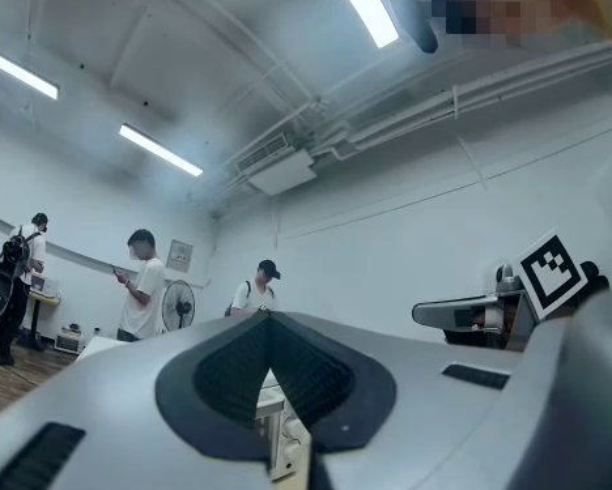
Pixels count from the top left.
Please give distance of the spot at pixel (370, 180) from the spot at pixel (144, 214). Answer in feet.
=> About 12.7 ft
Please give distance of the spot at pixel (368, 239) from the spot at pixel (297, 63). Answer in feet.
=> About 7.2 ft
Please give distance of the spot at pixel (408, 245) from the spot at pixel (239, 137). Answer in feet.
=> About 8.9 ft
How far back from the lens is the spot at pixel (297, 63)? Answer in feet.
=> About 5.4 ft
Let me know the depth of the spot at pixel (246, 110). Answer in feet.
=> About 7.0 ft
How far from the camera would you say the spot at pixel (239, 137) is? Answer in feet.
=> About 8.5 ft
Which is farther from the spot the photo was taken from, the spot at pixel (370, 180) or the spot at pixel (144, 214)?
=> The spot at pixel (144, 214)
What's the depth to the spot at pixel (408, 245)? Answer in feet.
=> About 6.7 ft
